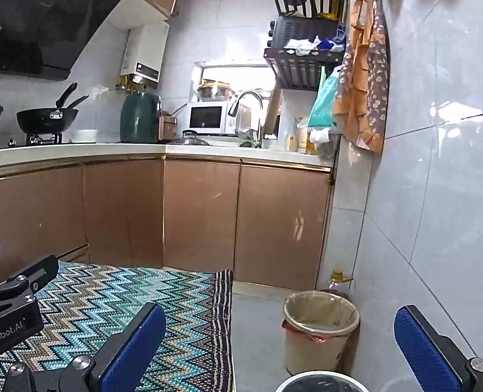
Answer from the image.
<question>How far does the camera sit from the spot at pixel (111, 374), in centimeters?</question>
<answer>About 6 centimeters.</answer>
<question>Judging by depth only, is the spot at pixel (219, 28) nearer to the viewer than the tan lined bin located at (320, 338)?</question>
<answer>No.</answer>
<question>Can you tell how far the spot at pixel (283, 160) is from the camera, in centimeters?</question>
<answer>About 129 centimeters.</answer>
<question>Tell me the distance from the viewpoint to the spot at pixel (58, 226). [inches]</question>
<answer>About 31 inches.</answer>
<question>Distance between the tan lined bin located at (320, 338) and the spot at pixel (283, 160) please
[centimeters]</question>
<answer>About 83 centimeters.</answer>
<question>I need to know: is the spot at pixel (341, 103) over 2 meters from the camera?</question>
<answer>No.</answer>
